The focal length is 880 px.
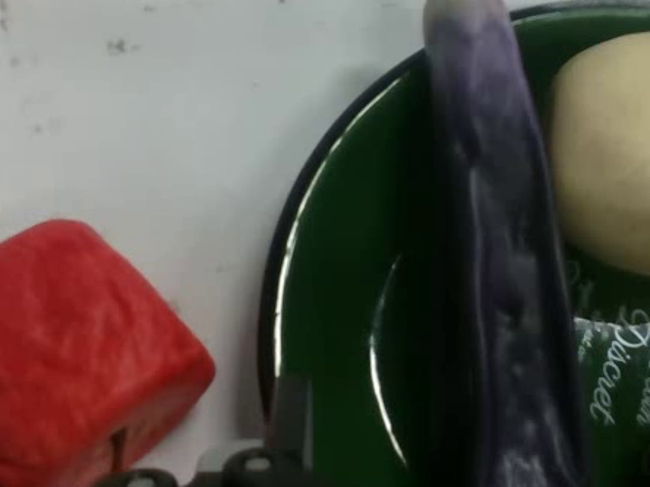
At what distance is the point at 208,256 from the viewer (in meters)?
0.30

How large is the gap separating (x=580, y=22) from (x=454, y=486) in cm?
15.5

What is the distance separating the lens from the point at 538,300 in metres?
0.24

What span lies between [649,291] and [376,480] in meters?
0.11

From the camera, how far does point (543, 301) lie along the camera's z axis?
0.24m

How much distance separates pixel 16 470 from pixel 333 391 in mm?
90

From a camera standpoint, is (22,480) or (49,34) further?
(49,34)

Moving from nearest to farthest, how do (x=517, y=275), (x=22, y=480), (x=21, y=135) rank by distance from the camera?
(x=22, y=480)
(x=517, y=275)
(x=21, y=135)

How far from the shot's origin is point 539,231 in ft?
0.81

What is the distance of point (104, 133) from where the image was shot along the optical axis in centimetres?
31.4

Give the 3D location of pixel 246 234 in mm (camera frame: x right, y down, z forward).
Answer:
(-26, -3, 299)

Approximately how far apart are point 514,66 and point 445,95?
0.02 metres

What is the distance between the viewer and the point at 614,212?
0.815 ft

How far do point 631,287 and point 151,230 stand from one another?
0.16m

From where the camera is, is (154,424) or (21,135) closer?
(154,424)

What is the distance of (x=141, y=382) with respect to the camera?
0.22 meters

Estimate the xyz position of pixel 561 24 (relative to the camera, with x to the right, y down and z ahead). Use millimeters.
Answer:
(77, -72, 287)

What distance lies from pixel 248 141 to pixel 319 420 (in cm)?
10.6

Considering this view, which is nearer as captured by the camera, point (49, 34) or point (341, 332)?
point (341, 332)

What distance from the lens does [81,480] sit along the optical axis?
0.24 m

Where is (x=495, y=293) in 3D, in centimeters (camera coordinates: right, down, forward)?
(4.6, 1.4, 24.0)

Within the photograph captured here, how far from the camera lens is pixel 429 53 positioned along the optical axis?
0.889 ft

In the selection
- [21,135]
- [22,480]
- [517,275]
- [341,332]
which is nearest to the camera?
[22,480]
